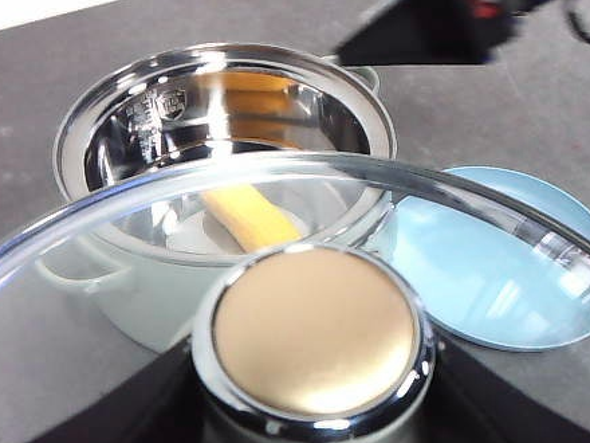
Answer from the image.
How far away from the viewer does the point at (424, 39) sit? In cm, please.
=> ~34.7cm
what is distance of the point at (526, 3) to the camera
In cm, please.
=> ~32.8cm
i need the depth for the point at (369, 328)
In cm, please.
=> ~9.7cm
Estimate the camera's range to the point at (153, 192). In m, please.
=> ~0.194m
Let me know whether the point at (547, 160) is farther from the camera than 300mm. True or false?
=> True
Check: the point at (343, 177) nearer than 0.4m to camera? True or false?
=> True
